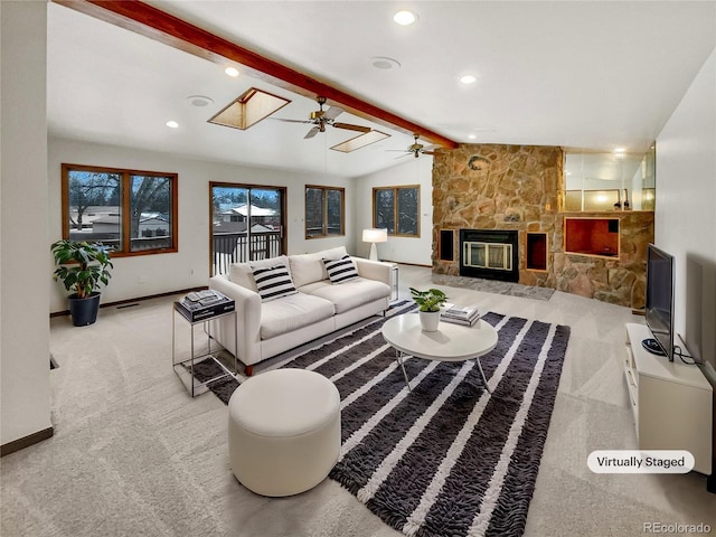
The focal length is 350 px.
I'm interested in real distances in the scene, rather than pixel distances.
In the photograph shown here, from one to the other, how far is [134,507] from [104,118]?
4.05 meters

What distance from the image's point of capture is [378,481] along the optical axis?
1771mm

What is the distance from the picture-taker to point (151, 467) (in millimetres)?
1886

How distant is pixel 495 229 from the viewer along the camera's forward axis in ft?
22.2

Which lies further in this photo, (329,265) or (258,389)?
(329,265)

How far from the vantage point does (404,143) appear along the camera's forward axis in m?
6.71

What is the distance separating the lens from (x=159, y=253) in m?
5.59

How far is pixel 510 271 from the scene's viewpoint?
6.65m

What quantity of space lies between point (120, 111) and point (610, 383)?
5418mm

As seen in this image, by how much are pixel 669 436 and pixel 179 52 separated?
4226 millimetres

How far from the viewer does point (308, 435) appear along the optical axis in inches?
65.2

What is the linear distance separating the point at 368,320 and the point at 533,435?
243 centimetres

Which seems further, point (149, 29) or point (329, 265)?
point (329, 265)

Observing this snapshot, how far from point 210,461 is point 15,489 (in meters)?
0.90

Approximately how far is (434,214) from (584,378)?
513cm

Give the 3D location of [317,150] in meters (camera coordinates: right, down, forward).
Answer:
(-0.75, -2.17, 6.38)

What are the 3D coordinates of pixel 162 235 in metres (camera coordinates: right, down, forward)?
(-3.22, -0.54, 5.72)

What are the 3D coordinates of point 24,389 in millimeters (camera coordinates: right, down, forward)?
(-1942, 706, 2020)

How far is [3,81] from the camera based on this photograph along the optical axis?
6.15 feet

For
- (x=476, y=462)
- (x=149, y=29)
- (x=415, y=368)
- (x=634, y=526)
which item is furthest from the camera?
(x=415, y=368)

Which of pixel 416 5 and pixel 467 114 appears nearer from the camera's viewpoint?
pixel 416 5

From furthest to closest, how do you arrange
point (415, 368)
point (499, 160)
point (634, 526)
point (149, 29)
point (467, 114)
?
1. point (499, 160)
2. point (467, 114)
3. point (415, 368)
4. point (149, 29)
5. point (634, 526)

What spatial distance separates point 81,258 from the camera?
4203 millimetres
